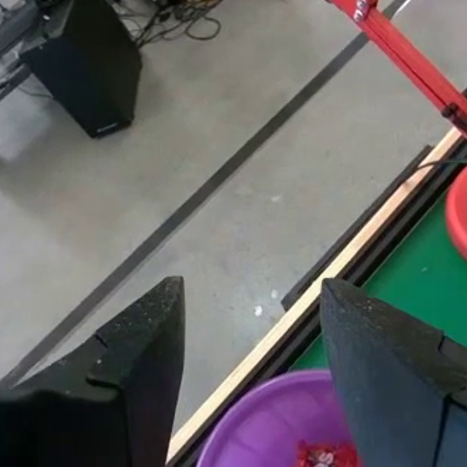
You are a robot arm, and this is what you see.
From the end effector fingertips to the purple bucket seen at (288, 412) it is 240 millimeters.
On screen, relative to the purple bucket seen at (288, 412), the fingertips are higher.
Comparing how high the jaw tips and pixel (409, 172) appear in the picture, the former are lower.
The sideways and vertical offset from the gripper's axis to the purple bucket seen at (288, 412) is 42 millimeters to the right and 180 millimeters down.
